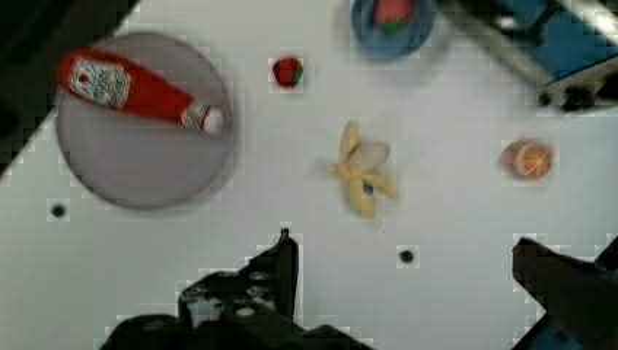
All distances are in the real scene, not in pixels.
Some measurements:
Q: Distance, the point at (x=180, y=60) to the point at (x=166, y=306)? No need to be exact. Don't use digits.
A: three hundred thirteen millimetres
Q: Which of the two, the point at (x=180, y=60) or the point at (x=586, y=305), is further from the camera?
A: the point at (x=180, y=60)
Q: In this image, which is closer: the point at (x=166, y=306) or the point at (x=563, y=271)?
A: the point at (x=563, y=271)
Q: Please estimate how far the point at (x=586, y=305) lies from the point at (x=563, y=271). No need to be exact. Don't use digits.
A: fourteen millimetres
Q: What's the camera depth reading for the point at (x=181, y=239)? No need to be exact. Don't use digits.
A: five hundred seventy-seven millimetres
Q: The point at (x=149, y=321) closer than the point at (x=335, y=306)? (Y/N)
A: Y
